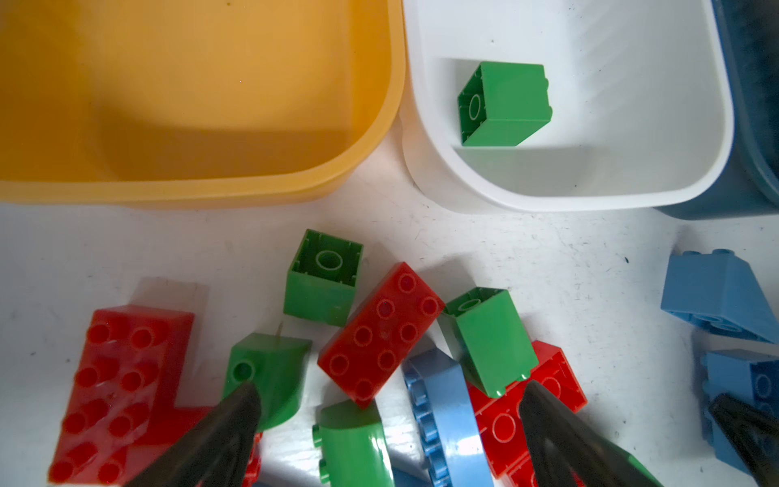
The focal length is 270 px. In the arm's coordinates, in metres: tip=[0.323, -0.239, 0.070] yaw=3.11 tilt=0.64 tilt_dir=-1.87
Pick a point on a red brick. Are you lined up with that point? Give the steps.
Red brick: at (381, 333)
Spot straight below the gripper: (368, 361)
Gap right in the image: about 0.006 m
Gap up in the image: about 0.012 m
Image right, in the arm's axes = (cos(yaw), sin(yaw)) = (cos(3.11), sin(3.11)) = (-1.000, 0.032)
Image up, in the arm's axes = (-sin(yaw), cos(yaw)) = (-0.032, -1.000)
Move = gap right * image right + gap up * image up = 0.006 * (-1.000, 0.032) + 0.012 * (-0.032, -1.000) = (-0.006, -0.012) m
Target = tip + move = (0.323, -0.239) + (-0.006, -0.012) = (0.317, -0.251) m
Distance to move = sqrt((-0.006)^2 + (-0.012)^2) = 0.013 m
Lined up (within 0.02 m)? 0.013 < 0.02, so yes
